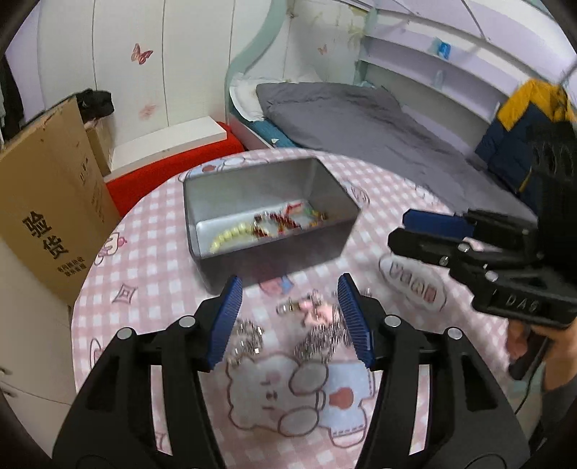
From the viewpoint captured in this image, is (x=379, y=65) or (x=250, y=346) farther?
(x=379, y=65)

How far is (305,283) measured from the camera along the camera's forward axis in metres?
0.209

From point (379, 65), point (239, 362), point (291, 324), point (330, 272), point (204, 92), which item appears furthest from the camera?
point (379, 65)

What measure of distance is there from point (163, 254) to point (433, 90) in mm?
1767

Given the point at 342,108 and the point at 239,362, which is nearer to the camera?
the point at 239,362

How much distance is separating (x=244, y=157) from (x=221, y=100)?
114.1cm

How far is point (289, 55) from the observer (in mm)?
1190

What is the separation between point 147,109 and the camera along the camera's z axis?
951 mm

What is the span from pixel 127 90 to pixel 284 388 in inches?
53.80

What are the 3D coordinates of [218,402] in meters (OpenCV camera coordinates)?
(-0.056, 0.140, 0.124)

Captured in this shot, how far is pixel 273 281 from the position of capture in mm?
207

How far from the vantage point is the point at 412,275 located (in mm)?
224

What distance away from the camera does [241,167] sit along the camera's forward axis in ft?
0.697

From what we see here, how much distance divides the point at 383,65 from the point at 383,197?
5.503ft

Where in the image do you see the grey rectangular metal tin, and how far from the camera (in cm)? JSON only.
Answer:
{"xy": [252, 187], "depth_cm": 23.5}

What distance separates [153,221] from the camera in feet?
0.771

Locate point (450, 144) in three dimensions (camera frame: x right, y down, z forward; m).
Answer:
(1.060, -0.512, 1.128)

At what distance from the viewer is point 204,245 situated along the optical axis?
221mm
